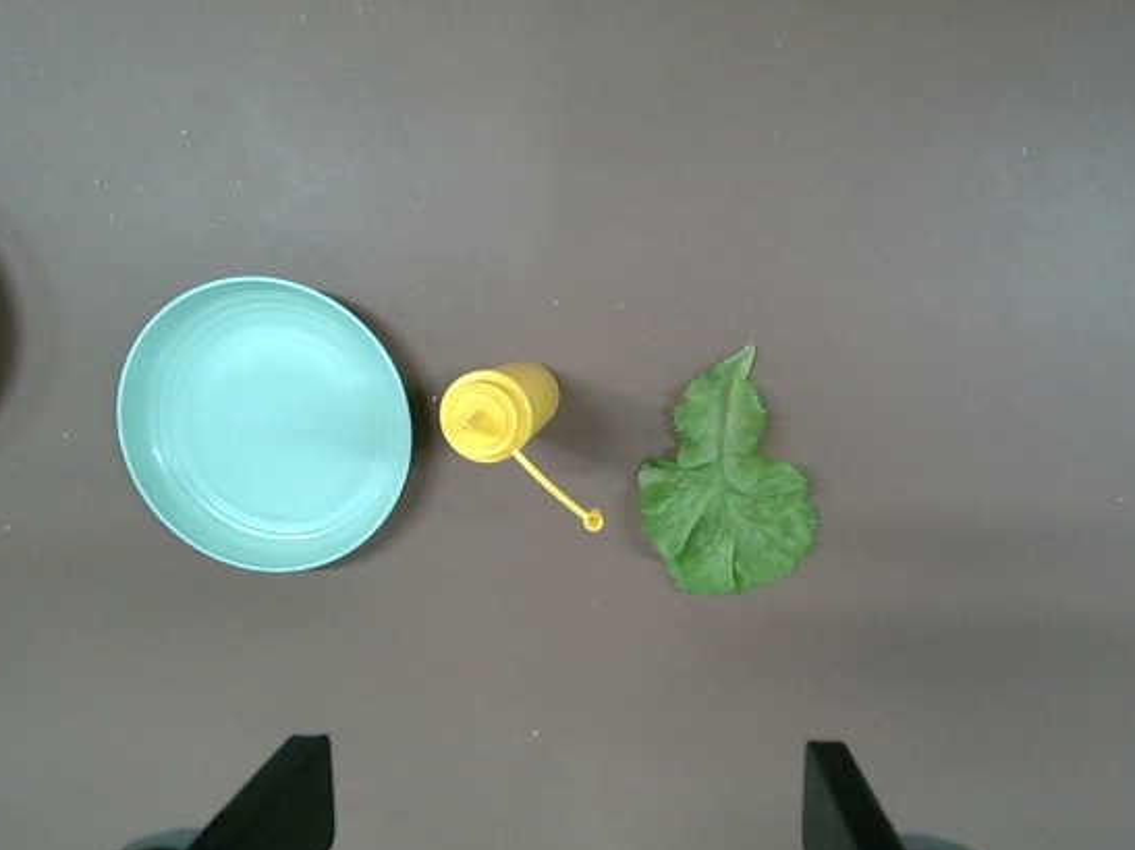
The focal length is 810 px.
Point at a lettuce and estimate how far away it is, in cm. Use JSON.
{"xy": [731, 494], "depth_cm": 54.6}
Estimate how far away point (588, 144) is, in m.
0.52
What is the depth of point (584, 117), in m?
0.51
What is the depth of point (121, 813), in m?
0.62
